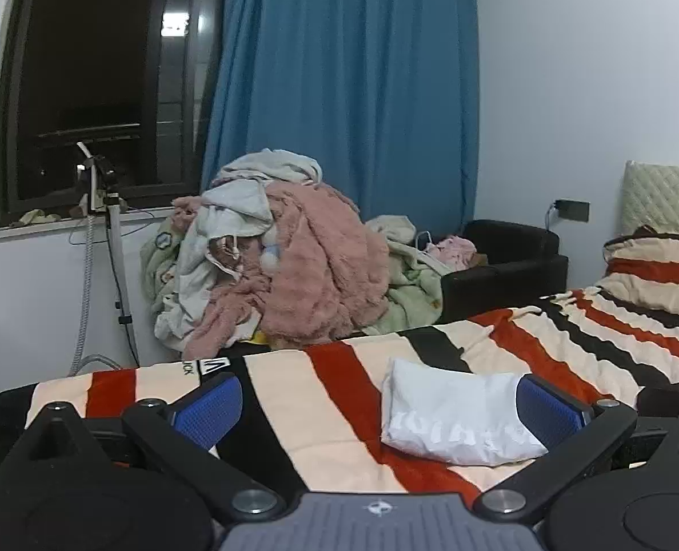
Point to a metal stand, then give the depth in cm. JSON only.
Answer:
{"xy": [114, 254], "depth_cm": 138.9}

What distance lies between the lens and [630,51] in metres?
1.279

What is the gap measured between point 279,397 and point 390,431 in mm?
232

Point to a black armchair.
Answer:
(508,260)

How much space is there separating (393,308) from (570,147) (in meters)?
1.100

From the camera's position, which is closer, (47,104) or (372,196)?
(47,104)

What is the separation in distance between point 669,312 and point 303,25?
185.6 cm

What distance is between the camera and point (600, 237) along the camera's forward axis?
1.583 m

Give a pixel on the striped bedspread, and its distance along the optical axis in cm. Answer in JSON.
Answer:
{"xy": [662, 334], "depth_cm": 94.2}

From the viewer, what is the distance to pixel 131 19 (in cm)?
152.0

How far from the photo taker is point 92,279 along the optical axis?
1.556 metres

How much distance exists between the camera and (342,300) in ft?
4.783

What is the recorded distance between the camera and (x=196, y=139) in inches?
71.25

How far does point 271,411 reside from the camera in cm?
70.6

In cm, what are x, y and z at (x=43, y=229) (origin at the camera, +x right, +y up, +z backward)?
(-128.4, 19.3, -149.9)

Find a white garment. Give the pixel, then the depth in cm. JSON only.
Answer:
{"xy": [451, 414], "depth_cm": 66.0}

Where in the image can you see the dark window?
(102, 72)

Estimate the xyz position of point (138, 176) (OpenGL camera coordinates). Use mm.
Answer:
(-921, 442, -1743)

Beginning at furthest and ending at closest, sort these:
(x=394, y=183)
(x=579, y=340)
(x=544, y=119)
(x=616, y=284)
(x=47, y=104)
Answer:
(x=394, y=183)
(x=544, y=119)
(x=47, y=104)
(x=616, y=284)
(x=579, y=340)

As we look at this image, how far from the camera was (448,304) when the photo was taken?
4.949 ft

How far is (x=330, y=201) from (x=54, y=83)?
1.382m

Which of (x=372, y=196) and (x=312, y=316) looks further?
(x=372, y=196)
